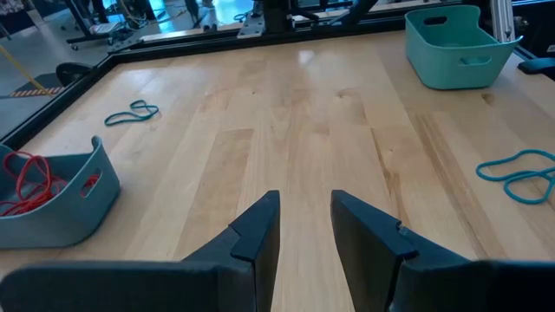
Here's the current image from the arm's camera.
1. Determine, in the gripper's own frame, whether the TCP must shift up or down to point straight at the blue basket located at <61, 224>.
down
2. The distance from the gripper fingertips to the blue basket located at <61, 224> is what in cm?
23.3 centimetres
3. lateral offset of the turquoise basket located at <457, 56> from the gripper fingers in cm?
right 19.4 centimetres
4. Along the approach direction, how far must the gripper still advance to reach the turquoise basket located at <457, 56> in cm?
24.7 centimetres
